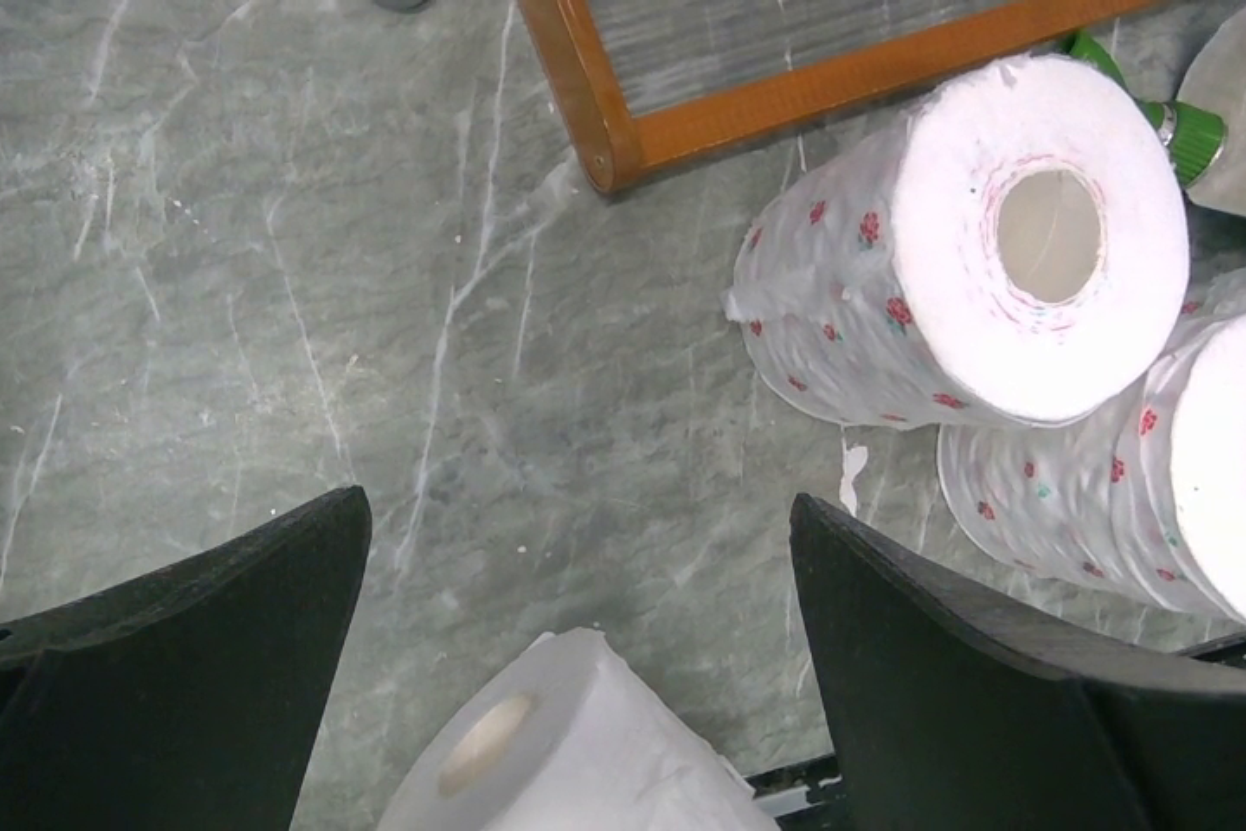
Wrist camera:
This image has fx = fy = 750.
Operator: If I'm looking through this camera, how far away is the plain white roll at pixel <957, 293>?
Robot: 22 cm.
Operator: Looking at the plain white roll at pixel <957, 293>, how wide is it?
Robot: 11 cm.
